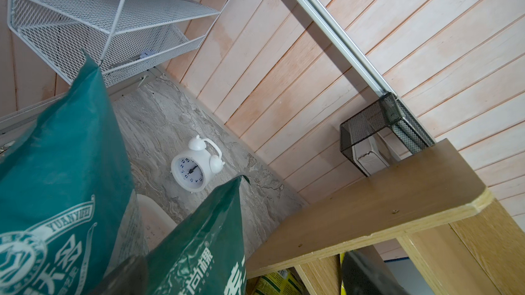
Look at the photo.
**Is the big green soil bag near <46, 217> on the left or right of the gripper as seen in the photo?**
left

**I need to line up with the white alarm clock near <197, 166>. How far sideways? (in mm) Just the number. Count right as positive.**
-96

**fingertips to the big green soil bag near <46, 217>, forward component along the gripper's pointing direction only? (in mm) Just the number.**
5

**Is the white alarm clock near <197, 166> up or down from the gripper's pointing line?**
down

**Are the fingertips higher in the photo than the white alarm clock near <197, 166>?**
no

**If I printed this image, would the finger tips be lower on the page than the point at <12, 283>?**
no

